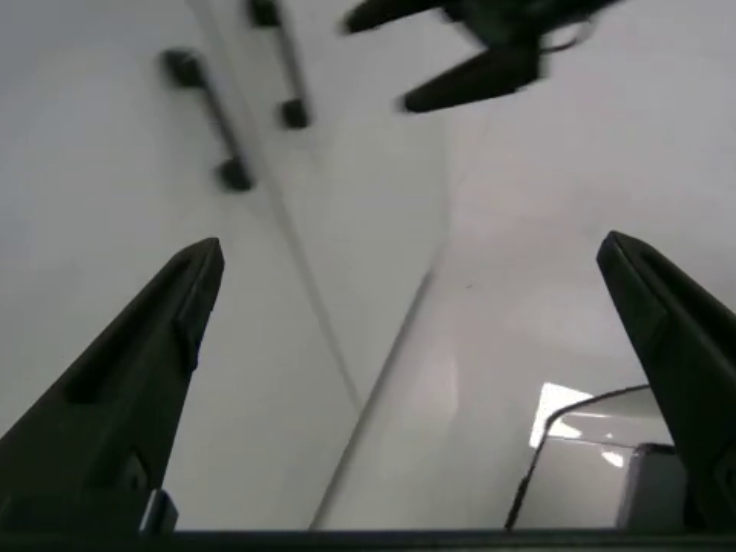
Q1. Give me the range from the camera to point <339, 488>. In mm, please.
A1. 786 millimeters

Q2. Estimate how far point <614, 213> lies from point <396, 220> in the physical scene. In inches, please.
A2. 21.9 inches

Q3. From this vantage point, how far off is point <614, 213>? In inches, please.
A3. 39.6 inches

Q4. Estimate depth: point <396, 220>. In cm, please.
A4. 70.0 centimeters

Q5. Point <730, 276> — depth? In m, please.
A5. 0.892 meters

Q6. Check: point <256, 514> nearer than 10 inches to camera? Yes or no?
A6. no

